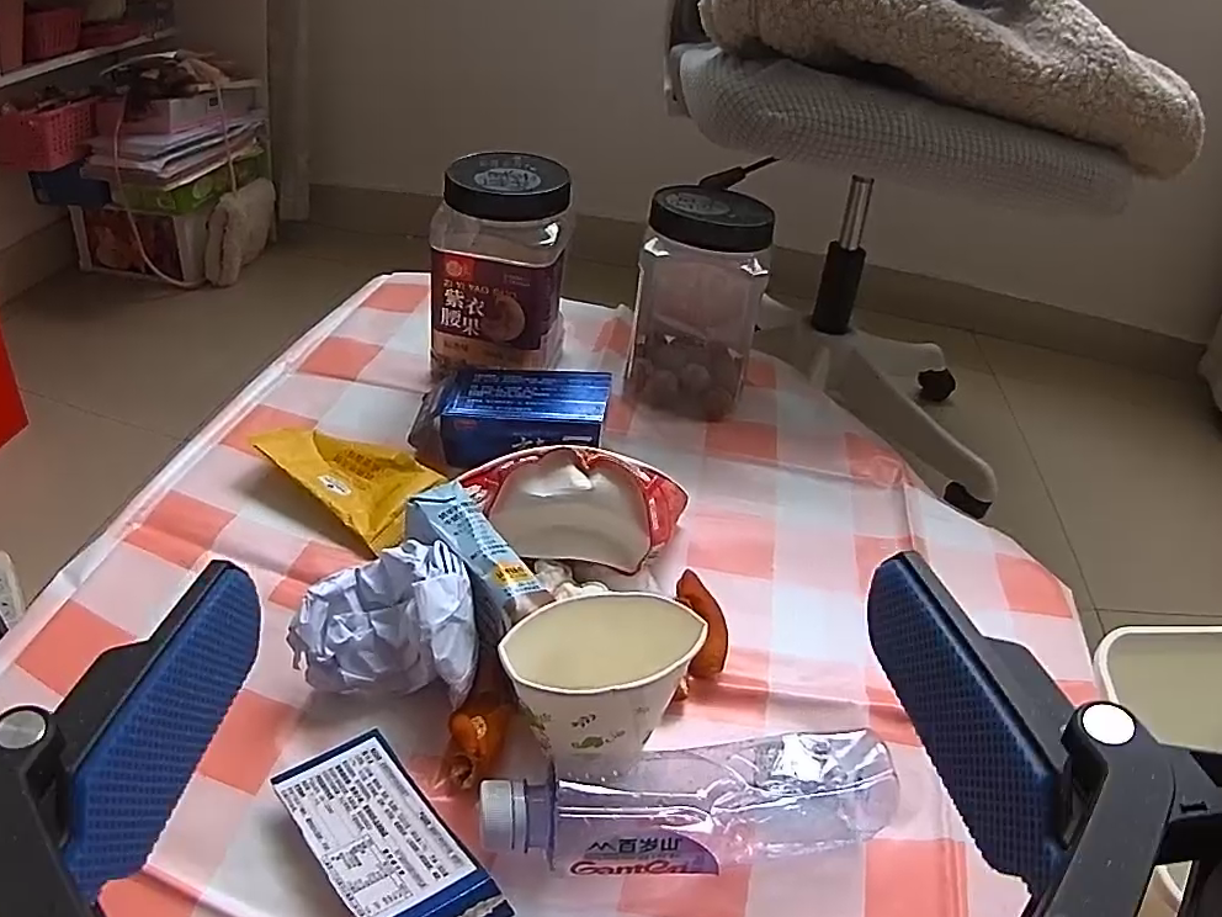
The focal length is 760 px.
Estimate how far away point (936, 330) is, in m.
1.369
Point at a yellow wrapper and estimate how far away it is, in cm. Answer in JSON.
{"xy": [365, 484], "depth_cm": 47.3}
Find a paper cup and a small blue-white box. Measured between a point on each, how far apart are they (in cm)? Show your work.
Paper cup: pixel (596, 668), depth ~ 30.2 cm
Small blue-white box: pixel (488, 412), depth ~ 49.5 cm
Offset across the image ~ 11.5 cm
Depth offset = 49.5 - 30.2 = 19.3 cm
Distance = sqrt(offset across the image**2 + depth offset**2) = sqrt(11.5**2 + 19.3**2) = 22.5 cm
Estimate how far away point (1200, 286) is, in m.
1.206
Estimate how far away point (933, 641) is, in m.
0.089
